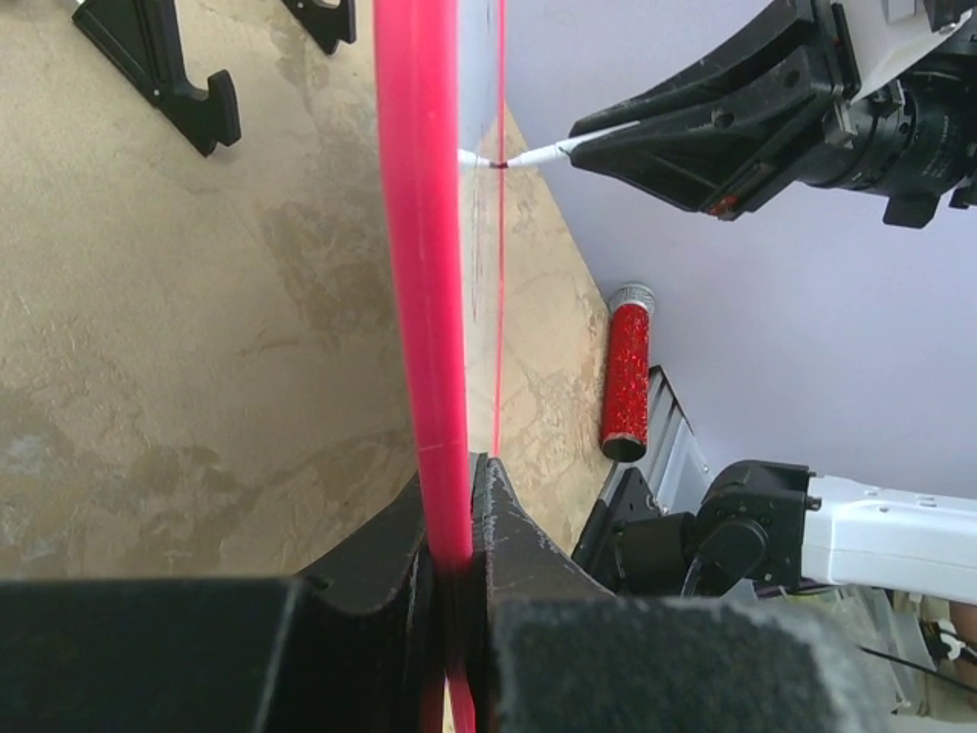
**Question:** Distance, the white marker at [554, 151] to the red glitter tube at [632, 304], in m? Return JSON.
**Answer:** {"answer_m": 0.344}

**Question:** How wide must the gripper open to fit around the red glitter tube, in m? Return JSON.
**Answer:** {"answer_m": 0.042}

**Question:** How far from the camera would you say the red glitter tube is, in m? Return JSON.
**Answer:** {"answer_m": 0.648}

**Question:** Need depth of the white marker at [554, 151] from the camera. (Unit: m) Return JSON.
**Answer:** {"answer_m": 0.327}

